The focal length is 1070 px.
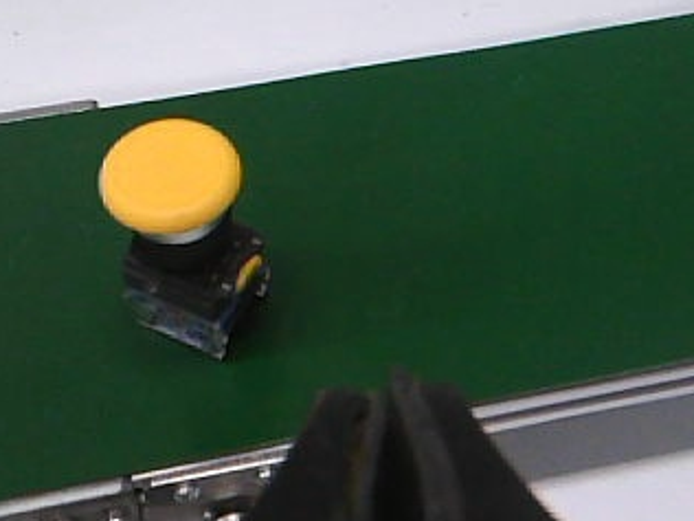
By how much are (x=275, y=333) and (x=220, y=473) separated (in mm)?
48

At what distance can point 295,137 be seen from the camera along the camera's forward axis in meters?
0.395

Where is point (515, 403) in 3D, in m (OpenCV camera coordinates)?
(0.052, 0.044, 0.336)

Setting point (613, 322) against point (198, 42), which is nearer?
point (613, 322)

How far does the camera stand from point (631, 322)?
347 mm

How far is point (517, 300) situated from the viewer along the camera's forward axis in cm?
35.4

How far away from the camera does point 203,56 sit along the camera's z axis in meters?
0.513

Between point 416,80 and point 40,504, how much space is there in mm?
201

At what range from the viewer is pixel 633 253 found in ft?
1.186

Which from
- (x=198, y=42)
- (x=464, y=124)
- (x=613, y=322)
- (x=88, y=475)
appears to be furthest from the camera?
(x=198, y=42)

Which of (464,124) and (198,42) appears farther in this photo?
(198,42)

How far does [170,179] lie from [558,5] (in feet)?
0.979

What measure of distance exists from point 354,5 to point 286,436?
0.269 metres

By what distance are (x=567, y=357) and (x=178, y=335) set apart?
0.123m

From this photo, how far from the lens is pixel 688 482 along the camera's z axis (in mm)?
390

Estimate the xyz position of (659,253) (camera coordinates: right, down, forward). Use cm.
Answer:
(10.6, -0.2, 36.1)

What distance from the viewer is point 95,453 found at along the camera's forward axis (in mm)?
329

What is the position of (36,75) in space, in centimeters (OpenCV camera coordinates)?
(-14.5, -8.7, 50.7)

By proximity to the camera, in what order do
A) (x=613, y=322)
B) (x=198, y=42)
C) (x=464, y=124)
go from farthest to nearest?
(x=198, y=42)
(x=464, y=124)
(x=613, y=322)

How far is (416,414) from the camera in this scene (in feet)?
0.359

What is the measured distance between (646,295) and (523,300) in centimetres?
4.0

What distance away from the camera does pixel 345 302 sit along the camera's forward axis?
35.6cm

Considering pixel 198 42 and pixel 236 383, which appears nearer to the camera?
pixel 236 383
